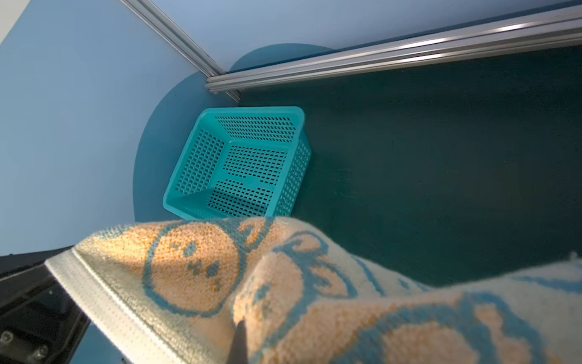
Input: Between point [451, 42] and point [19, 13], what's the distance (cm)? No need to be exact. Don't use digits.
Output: seventy-five centimetres
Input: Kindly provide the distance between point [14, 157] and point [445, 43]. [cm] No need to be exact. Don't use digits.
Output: seventy-eight centimetres
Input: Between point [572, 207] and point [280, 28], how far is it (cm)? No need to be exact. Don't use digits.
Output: fifty-one centimetres
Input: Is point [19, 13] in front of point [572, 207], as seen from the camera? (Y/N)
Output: N
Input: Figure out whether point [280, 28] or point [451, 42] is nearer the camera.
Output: point [451, 42]
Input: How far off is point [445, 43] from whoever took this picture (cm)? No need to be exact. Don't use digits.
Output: forty-seven centimetres
